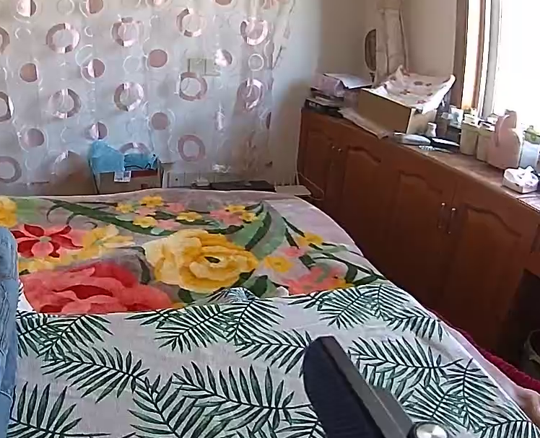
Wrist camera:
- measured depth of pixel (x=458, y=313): 1.60 m.
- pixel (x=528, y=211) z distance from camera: 1.29 m.
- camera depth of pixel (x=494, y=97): 1.83 m.
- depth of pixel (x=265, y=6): 2.10 m.
